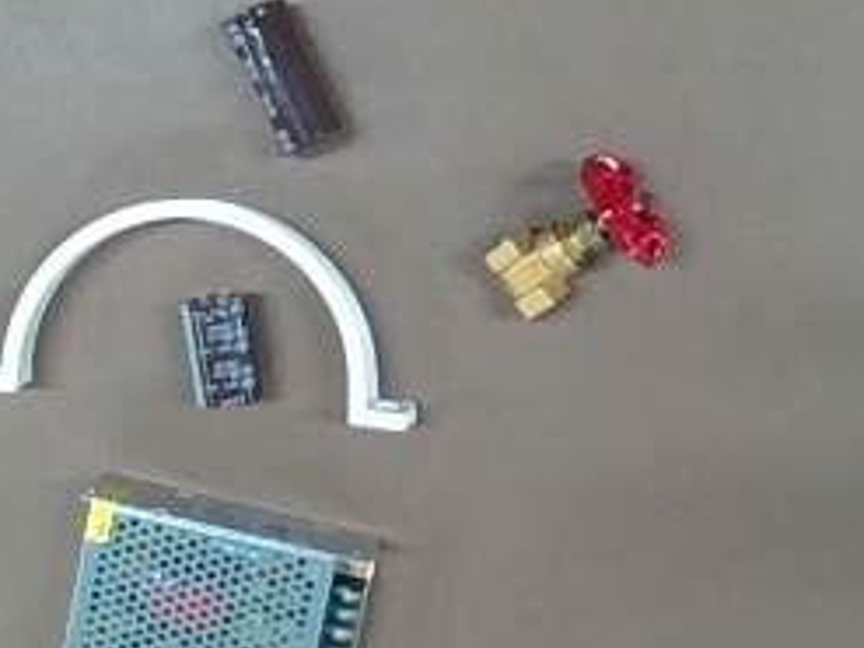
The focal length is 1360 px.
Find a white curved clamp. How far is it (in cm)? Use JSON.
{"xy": [372, 411], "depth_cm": 58.7}
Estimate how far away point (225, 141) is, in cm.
59.6
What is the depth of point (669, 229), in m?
0.593
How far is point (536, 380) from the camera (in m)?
0.605
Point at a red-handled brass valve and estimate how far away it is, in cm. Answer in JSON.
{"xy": [536, 260], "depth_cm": 57.3}
